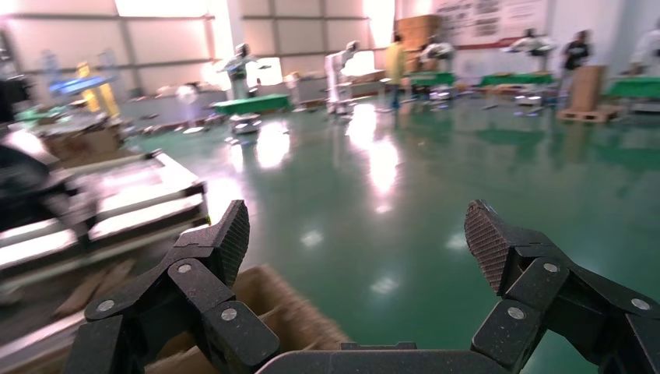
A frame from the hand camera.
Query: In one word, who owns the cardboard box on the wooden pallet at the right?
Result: Unknown
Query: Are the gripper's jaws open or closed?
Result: The gripper's jaws are wide open.
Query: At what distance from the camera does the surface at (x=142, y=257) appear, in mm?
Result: Depth: 1576 mm.
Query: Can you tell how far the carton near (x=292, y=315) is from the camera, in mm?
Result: It's roughly 455 mm from the lens.
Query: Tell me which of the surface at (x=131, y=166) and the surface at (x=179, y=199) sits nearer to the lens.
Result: I'd say the surface at (x=179, y=199).
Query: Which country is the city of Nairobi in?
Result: Nairobi is in Kenya.
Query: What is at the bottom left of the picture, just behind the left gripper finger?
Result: An open cardboard box
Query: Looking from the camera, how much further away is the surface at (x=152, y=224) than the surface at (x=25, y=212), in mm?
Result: I'd say 755 mm.
